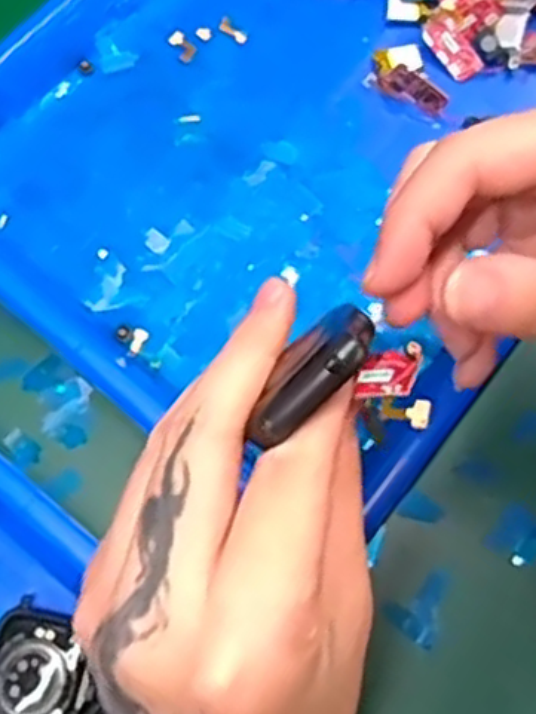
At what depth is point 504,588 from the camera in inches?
13.69

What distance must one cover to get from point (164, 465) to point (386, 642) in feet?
0.540

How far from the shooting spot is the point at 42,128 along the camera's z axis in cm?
38.7

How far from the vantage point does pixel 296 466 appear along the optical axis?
212 mm

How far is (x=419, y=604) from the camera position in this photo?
0.344 metres

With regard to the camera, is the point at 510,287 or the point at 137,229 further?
the point at 137,229

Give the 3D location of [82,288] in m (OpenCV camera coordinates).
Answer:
(-0.077, -0.029, 0.370)

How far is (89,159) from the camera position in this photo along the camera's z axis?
38.5 cm

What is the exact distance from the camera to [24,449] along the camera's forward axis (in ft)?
1.188

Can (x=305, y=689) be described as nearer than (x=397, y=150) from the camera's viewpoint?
Yes

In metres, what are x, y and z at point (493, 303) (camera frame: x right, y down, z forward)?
(0.057, -0.014, 0.222)

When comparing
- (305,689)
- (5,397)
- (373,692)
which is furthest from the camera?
(5,397)

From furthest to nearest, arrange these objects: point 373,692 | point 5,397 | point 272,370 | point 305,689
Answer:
point 5,397, point 373,692, point 272,370, point 305,689

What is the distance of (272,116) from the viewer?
38.7cm

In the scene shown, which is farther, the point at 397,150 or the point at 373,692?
the point at 397,150

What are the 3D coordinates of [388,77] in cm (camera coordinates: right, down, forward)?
(5.4, -12.5, 38.0)

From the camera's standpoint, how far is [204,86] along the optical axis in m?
0.393

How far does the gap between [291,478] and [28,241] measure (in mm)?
210

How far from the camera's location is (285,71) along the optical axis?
394mm

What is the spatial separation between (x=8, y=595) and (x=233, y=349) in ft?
0.557

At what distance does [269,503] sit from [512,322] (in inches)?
3.03

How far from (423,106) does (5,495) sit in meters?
0.236

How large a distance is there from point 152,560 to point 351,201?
0.214m
